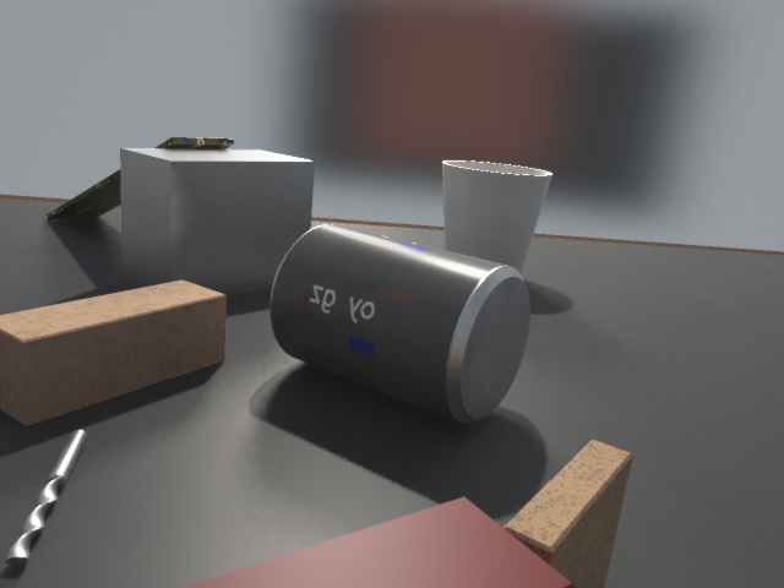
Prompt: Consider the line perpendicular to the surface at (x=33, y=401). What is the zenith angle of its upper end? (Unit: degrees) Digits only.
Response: 90

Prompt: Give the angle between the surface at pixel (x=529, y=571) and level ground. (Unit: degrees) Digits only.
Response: 0

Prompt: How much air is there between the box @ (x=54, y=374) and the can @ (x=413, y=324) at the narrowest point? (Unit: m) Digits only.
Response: 0.024

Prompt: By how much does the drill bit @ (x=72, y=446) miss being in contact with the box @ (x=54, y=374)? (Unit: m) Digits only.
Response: 0.023

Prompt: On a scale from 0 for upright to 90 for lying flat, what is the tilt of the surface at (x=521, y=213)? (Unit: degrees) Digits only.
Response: 8

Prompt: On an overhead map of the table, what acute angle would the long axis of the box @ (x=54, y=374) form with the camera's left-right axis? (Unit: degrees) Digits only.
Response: 55

